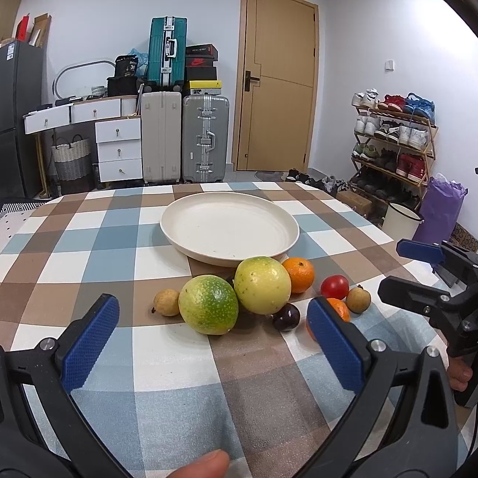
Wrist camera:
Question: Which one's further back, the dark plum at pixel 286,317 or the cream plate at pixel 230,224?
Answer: the cream plate

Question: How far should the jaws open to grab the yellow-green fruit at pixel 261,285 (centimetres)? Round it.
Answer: about 5 centimetres

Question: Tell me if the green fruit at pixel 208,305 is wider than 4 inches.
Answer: nope

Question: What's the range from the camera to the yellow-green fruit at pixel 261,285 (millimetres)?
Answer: about 189 millimetres

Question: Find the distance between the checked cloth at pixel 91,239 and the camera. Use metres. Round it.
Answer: about 0.33 metres

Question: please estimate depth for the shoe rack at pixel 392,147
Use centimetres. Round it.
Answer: about 133 centimetres

